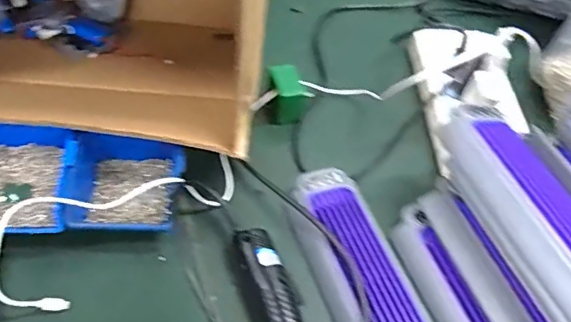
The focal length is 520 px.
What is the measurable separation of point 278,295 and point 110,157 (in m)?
0.250

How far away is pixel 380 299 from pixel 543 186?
0.171 metres

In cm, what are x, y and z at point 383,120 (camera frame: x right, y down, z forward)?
(11.4, -5.1, 66.7)

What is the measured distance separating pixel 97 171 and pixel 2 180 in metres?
0.104

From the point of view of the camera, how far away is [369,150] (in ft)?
2.152

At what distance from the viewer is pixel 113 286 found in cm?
50.4

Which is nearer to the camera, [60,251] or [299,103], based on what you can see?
[60,251]

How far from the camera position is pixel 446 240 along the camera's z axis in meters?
0.539

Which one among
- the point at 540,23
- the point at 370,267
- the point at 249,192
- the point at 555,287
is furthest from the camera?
the point at 540,23

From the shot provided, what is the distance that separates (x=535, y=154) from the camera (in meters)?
0.503

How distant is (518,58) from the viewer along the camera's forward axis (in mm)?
678

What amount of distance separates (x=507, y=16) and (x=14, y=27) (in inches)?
28.42

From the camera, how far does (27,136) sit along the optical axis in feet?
1.782

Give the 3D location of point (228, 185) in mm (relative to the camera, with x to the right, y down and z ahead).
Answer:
(-68, 27, 584)

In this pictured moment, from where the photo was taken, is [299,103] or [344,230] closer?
[344,230]

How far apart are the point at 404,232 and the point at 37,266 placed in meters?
0.371

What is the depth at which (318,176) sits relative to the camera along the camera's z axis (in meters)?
0.578

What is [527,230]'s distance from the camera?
1.622ft

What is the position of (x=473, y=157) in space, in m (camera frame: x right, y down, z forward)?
(0.169, -0.004, 0.522)

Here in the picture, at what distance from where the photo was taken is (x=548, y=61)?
719 mm

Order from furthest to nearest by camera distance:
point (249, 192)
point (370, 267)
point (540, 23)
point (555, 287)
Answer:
1. point (540, 23)
2. point (249, 192)
3. point (370, 267)
4. point (555, 287)

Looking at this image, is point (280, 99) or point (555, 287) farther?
point (280, 99)
